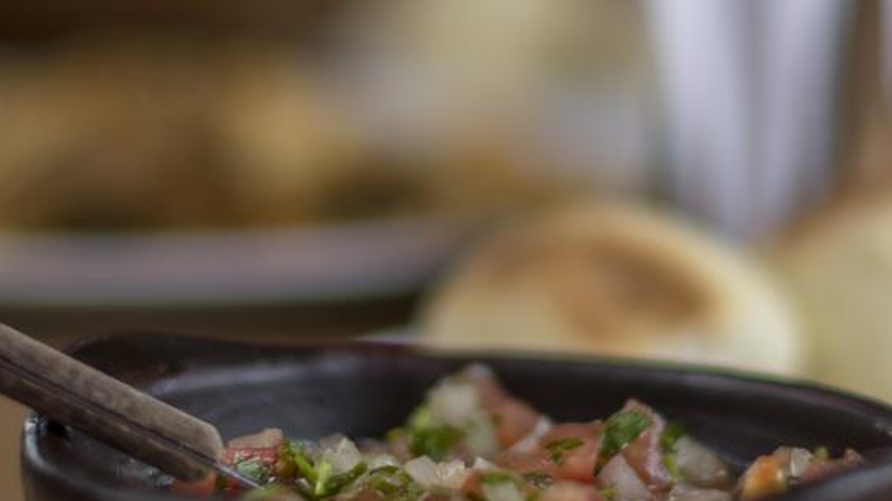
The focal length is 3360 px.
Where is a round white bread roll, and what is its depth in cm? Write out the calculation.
Position in the image: (616, 293)
Endpoints: (441, 280), (794, 309)
Size in pixels = √((794 − 441)² + (309 − 280)²) = 354 px
Physical size ≈ 7.0 cm
Depth = focal length × physical size / size in pixels = 3360 × 7.0 / 354 = 66.4 cm
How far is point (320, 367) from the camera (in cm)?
58.1
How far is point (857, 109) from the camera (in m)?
0.77
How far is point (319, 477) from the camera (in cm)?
53.5
